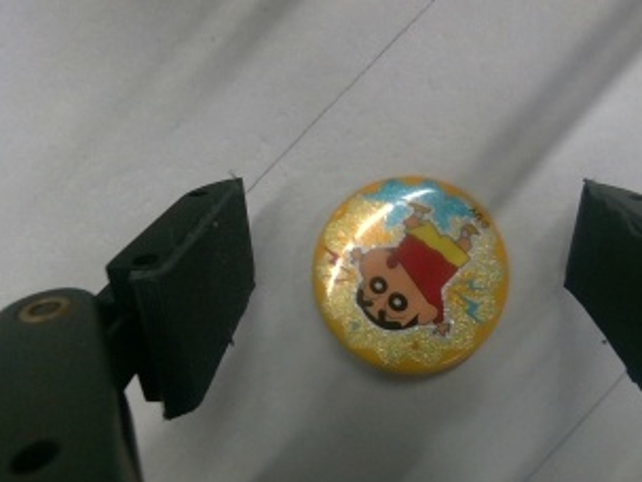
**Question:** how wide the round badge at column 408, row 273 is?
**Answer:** I'd put it at 43 millimetres.

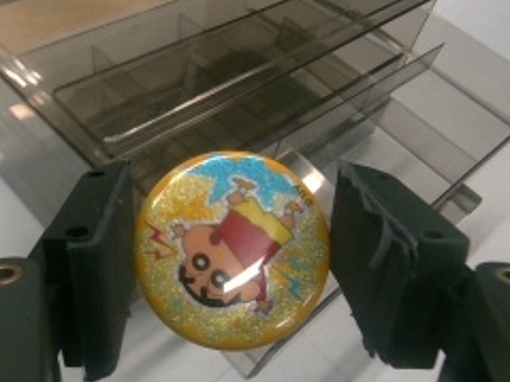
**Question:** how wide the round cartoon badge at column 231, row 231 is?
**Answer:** I'd put it at 40 millimetres.

